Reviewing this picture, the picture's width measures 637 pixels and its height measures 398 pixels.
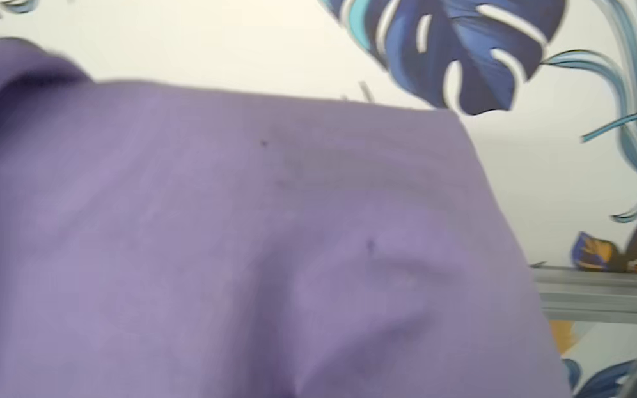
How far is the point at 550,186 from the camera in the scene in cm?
37.0

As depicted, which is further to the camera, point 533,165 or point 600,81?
point 533,165

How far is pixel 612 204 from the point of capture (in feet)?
1.23

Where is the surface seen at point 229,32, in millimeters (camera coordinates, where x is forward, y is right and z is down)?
(319, -67, -117)

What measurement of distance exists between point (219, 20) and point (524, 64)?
23.4 cm

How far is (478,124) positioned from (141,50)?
271mm

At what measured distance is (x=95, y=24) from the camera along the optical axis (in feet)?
1.04

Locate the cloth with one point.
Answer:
(128,267)

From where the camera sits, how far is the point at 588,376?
475mm

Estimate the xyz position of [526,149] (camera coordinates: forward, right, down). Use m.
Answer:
(0.355, 0.174, -0.039)

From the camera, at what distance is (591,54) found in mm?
318

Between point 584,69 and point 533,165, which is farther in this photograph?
point 533,165

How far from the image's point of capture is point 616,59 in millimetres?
319

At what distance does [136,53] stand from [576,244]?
41.0 centimetres

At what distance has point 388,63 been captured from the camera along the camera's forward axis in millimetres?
325

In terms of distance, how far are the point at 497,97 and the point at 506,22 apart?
53mm

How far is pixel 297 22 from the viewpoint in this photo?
314 millimetres
